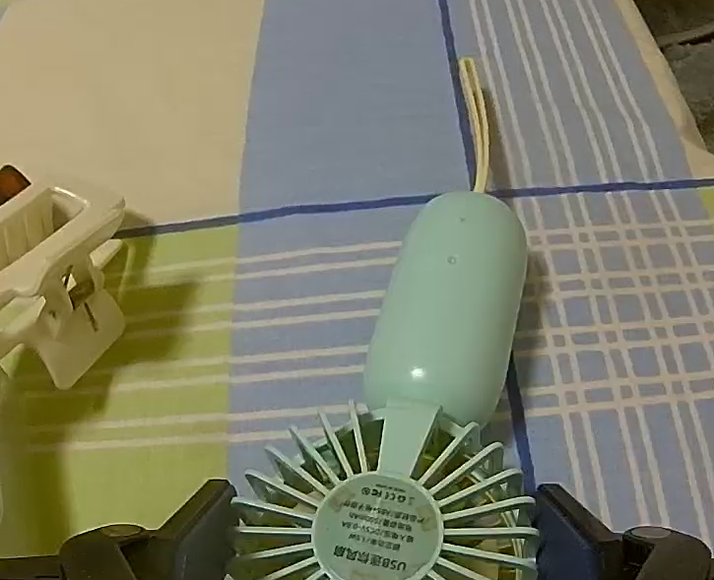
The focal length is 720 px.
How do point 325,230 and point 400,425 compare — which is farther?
point 325,230

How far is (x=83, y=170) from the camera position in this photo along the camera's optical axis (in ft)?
0.841

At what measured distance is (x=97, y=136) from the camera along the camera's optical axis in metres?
0.266

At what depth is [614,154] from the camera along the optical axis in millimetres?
234

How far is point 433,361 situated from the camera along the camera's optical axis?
0.145 metres

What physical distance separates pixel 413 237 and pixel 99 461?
0.105m

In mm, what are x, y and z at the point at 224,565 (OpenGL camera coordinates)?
(-23, -47, -119)

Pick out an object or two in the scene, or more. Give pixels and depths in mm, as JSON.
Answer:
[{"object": "fan", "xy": [386, 575], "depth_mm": 118}]

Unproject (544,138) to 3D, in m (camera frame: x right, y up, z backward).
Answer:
(0.063, 0.052, -0.240)

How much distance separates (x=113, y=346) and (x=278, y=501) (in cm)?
10.0

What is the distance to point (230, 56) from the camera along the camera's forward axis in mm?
283

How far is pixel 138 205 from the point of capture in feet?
0.797

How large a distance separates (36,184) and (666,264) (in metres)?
0.196

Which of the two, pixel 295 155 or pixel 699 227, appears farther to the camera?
pixel 295 155

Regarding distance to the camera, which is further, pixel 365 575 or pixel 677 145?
pixel 677 145

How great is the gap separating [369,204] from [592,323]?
79 millimetres

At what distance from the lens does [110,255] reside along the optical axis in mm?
230

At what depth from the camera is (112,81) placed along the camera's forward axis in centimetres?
28.5
